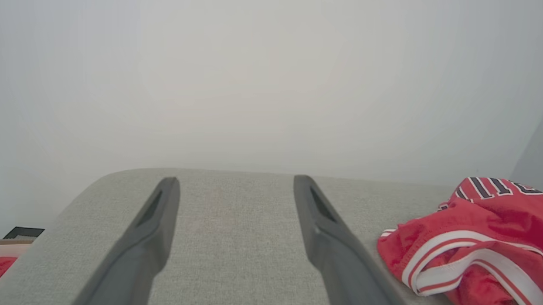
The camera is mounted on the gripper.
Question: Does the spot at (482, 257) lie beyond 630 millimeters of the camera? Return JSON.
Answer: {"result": false}

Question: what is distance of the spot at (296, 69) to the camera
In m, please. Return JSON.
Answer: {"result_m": 0.599}

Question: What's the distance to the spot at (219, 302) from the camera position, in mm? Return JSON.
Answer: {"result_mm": 270}

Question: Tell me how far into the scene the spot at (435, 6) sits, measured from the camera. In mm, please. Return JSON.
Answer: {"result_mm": 573}

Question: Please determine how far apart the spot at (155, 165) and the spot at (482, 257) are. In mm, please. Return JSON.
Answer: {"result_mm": 623}

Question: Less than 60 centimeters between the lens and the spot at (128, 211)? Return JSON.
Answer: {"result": true}

